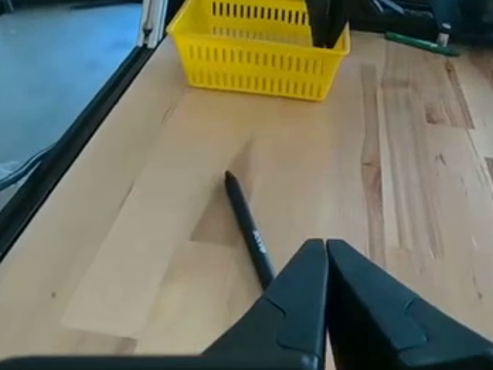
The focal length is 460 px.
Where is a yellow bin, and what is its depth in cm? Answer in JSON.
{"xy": [223, 44], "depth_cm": 38.3}
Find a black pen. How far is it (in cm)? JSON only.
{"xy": [254, 241], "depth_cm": 28.3}
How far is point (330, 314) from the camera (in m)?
0.088
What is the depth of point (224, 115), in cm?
39.4
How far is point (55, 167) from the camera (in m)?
0.327
